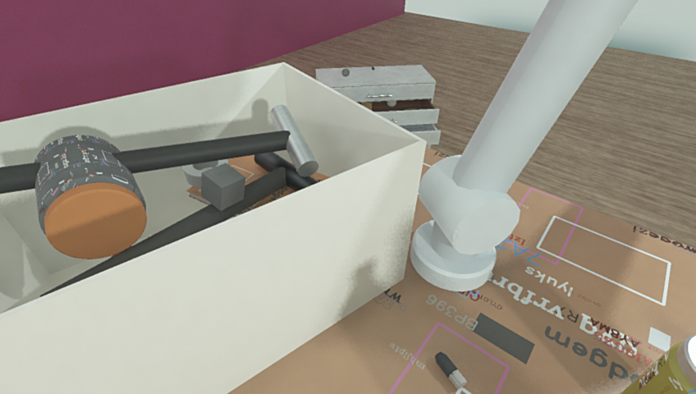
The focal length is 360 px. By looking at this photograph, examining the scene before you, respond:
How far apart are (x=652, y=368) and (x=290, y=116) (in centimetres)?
46.7

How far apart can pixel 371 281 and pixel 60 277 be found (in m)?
0.429

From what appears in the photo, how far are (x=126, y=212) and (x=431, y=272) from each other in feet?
1.187

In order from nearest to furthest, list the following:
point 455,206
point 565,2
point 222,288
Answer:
point 222,288, point 565,2, point 455,206

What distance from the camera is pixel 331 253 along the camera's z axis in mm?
365

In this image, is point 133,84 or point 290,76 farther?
point 133,84

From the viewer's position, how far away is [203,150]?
0.403m

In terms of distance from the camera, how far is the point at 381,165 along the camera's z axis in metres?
0.341

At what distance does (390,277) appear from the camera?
477mm

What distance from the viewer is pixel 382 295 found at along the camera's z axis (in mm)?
481

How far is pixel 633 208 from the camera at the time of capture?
5.553 feet

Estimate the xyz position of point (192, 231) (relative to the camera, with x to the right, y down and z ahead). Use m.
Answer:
(-0.164, 0.036, 0.379)

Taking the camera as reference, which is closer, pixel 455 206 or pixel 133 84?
pixel 455 206

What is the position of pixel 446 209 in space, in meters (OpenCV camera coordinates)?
(0.118, 0.015, 0.428)

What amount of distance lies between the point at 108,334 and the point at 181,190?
333 millimetres

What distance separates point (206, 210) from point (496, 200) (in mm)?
322

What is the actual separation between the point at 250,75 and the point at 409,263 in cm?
36.1

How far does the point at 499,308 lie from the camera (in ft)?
1.534

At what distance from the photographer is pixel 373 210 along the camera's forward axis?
373 millimetres

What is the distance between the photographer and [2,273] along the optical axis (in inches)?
14.16

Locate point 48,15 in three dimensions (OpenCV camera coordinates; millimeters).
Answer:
(-1647, -998, 1965)

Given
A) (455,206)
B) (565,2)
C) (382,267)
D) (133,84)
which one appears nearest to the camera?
(565,2)
